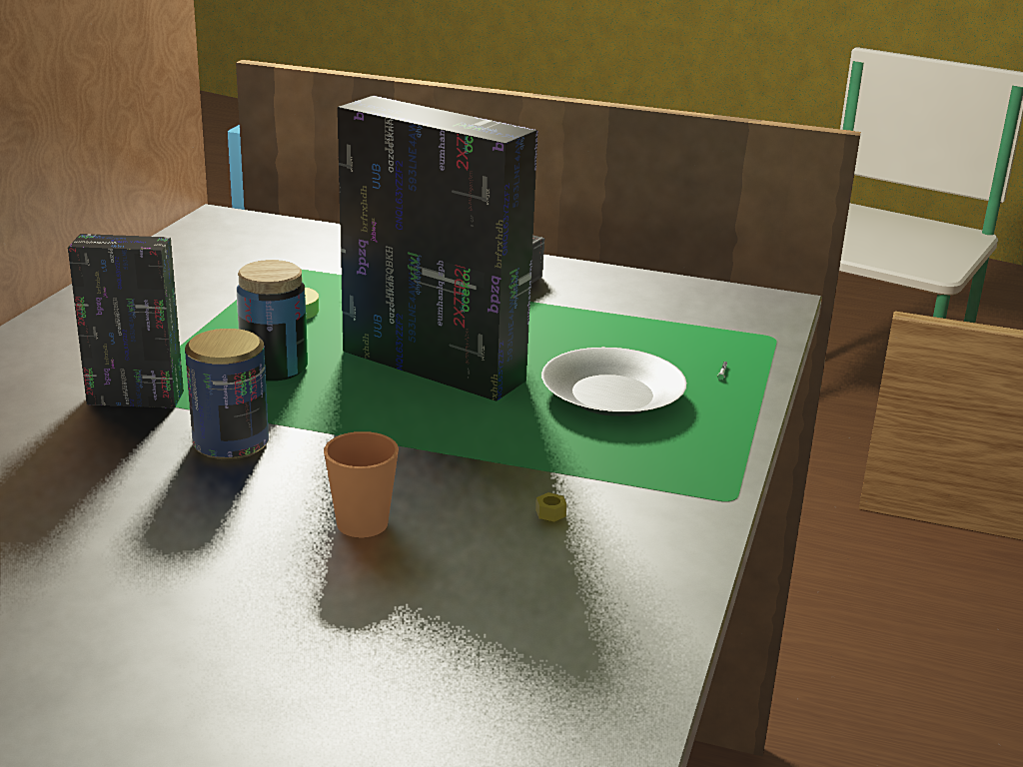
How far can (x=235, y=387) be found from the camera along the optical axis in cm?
125.2

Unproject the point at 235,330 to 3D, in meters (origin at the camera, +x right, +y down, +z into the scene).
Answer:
(-0.269, -0.052, 1.295)

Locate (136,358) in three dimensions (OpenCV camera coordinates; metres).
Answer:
(-0.381, -0.026, 1.352)

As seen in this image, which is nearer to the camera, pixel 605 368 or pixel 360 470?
pixel 360 470

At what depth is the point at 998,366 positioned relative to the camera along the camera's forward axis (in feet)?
8.879

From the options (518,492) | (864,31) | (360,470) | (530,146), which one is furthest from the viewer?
(864,31)

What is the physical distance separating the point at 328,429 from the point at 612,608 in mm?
395

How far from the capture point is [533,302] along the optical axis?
1663 millimetres

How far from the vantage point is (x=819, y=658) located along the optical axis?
246.6 cm

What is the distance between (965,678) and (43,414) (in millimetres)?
1764

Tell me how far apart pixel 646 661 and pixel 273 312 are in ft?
1.928

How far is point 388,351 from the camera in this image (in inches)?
58.09

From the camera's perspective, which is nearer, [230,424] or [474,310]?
[230,424]

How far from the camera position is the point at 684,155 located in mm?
1834

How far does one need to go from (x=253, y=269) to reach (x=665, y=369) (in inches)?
18.09

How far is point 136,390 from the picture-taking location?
4.491 ft

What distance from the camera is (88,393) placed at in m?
1.371

